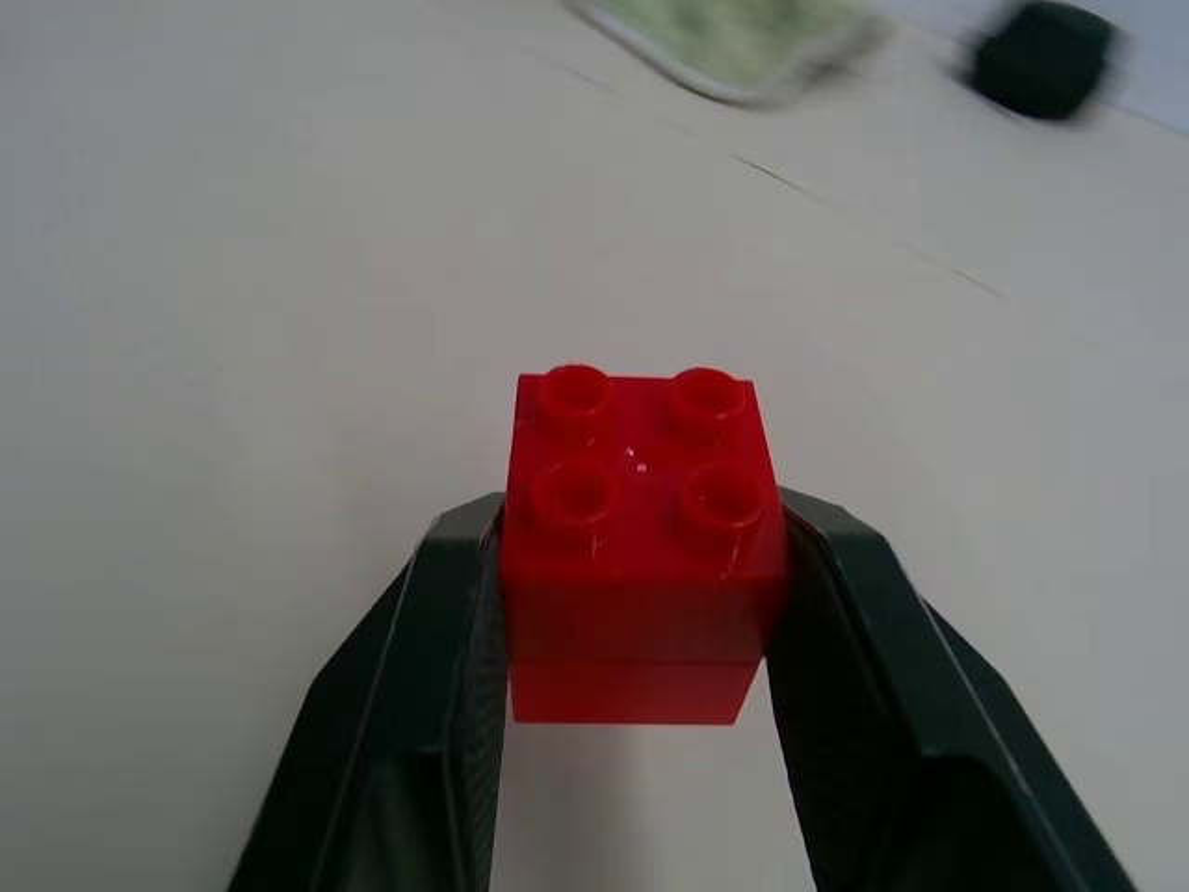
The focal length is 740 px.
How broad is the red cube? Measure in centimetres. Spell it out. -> Three centimetres
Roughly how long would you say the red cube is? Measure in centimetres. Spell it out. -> Four centimetres
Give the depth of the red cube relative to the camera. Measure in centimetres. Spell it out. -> Eight centimetres
